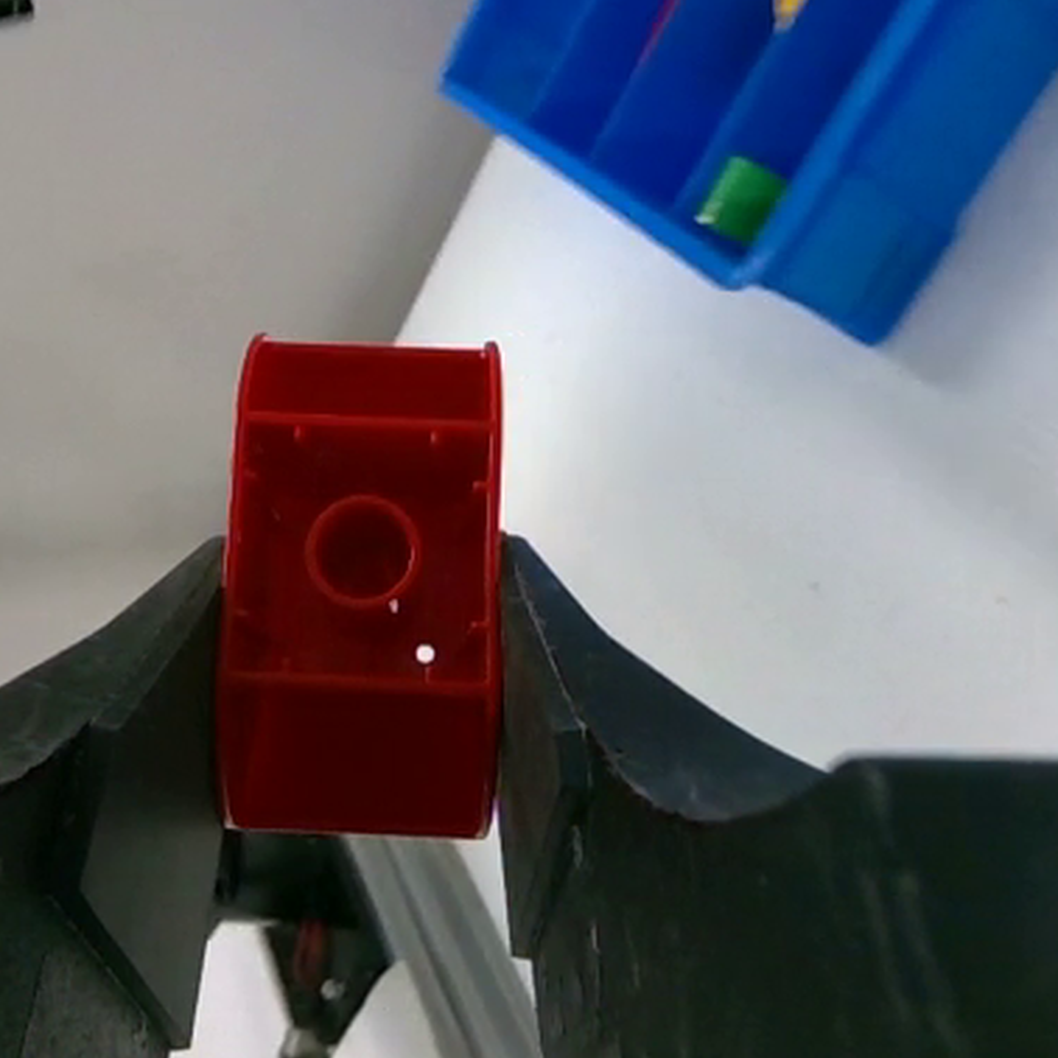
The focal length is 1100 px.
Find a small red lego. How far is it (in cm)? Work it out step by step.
Location: (362, 656)
Endpoints: (355, 833), (367, 349)
Size in the image = √((367 − 355)² + (833 − 349)²) = 484 px
Actual size ≈ 5.8 cm
Distance from the camera = focal length × actual size ÷ size in the image = 1100 × 5.8 ÷ 484 = 13.2 cm
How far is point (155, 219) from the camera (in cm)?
77.2
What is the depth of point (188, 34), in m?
0.73
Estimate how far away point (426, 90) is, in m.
0.80
